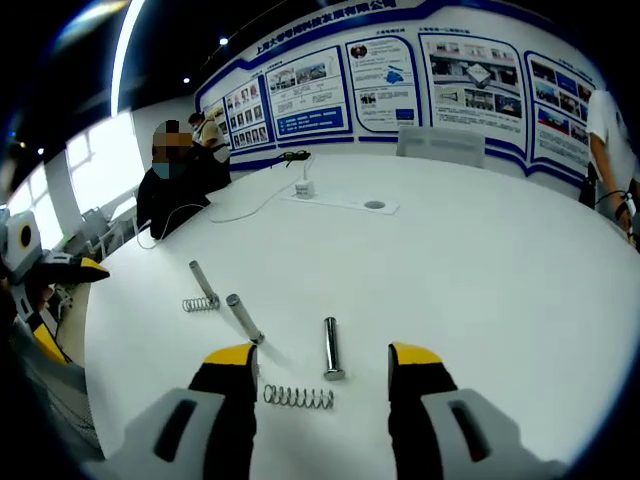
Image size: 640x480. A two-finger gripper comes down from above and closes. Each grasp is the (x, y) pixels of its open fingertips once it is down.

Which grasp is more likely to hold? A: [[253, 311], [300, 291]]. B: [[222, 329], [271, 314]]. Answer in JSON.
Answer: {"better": "B", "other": "finger_hits_object"}

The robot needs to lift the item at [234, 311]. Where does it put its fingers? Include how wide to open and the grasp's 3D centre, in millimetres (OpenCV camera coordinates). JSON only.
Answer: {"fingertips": [[219, 329], [274, 314]], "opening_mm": 53, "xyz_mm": [-68, 66, 168]}

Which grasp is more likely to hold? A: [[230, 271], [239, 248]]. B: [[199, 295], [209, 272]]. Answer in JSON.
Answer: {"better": "B", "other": "misses"}

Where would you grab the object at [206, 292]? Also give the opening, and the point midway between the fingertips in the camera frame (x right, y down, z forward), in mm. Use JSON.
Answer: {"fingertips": [[191, 280], [218, 286]], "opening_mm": 51, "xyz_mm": [-143, 43, 220]}

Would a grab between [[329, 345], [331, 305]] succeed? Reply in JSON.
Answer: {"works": false, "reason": "finger_hits_object"}

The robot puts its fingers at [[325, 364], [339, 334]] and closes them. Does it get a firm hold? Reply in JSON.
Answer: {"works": false, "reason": "too_narrow"}

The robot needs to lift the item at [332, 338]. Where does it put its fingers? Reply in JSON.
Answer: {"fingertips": [[314, 351], [350, 345]]}

